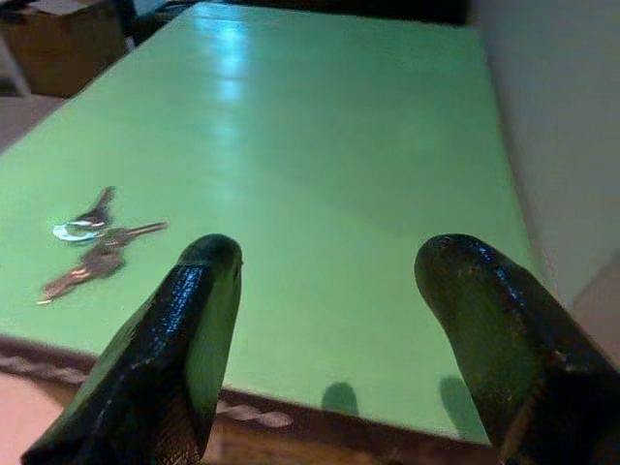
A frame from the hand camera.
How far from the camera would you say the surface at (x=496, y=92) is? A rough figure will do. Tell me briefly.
Depth: 516 millimeters.
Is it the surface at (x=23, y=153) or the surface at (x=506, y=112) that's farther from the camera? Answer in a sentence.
My answer is the surface at (x=506, y=112).
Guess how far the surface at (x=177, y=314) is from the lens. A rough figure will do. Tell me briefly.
Approximately 65 millimeters.
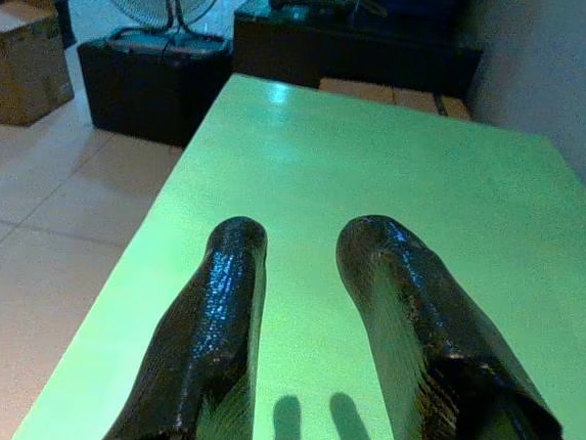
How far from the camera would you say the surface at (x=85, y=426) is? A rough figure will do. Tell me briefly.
Depth: 215 millimeters.
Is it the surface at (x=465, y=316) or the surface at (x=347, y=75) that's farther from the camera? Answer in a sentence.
My answer is the surface at (x=347, y=75).
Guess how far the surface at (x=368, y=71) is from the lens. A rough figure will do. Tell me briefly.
Approximately 920 millimeters.
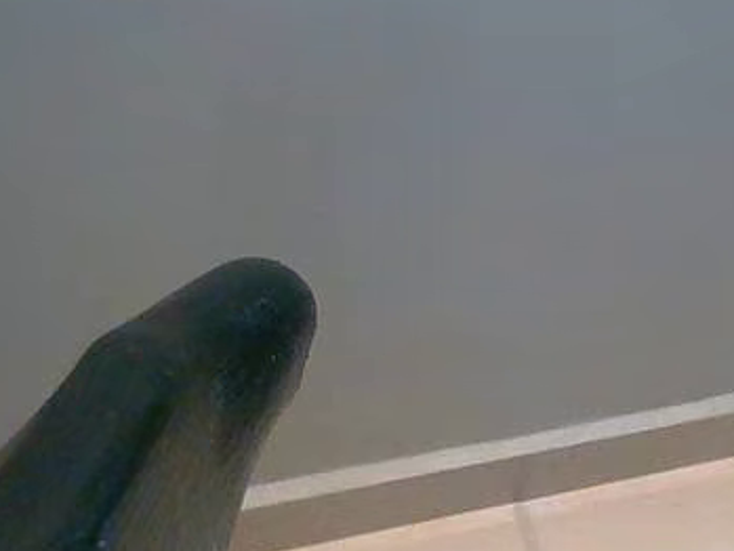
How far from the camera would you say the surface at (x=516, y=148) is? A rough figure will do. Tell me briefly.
Depth: 588 millimeters.
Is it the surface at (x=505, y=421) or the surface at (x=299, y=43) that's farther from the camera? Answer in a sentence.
My answer is the surface at (x=505, y=421).
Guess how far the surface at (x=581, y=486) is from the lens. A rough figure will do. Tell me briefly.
Approximately 941 millimeters.
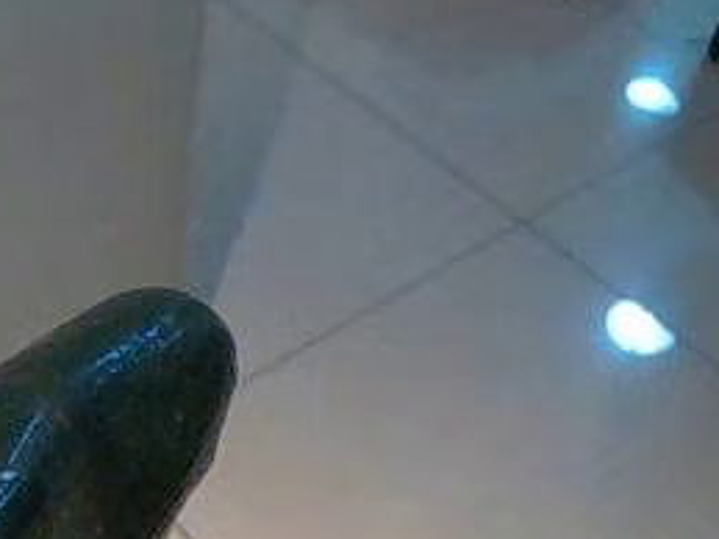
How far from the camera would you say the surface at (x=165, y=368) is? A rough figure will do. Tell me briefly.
Depth: 92 millimeters.
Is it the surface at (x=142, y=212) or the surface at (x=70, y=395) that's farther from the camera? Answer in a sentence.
My answer is the surface at (x=142, y=212).
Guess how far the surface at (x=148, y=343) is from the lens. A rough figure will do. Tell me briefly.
Approximately 92 millimeters.
